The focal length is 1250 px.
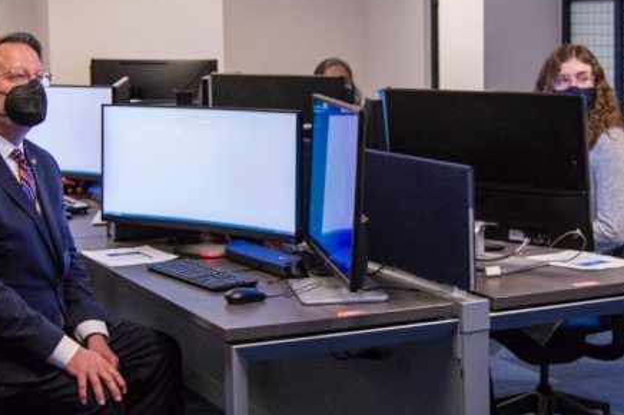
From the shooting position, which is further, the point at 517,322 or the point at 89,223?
the point at 89,223

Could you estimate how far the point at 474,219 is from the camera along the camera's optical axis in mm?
3105

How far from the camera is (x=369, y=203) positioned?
10.7 ft

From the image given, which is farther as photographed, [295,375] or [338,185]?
[295,375]

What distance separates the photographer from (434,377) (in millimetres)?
3107

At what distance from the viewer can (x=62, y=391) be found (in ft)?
9.41

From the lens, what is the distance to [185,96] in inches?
180

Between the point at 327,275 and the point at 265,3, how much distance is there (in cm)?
479

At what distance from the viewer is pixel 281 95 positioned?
4206mm

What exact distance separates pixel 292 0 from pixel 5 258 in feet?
17.1

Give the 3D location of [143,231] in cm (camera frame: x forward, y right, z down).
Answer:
(387, -52, 7)

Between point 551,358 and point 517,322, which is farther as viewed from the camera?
point 551,358

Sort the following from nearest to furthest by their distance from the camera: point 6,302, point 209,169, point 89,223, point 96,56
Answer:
point 6,302 < point 209,169 < point 89,223 < point 96,56

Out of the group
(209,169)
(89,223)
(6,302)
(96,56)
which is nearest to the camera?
(6,302)

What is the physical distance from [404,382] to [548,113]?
0.79 m

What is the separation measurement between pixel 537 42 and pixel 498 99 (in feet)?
10.5

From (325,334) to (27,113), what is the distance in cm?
88

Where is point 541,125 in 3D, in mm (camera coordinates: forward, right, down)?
(3174, 585, -210)

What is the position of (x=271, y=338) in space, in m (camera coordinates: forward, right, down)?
(2.80, -0.09, 0.29)

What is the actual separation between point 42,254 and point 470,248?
40.0 inches

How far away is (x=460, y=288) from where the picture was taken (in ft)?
9.87

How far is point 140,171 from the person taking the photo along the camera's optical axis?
146 inches

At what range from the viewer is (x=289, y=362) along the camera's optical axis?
3.93m
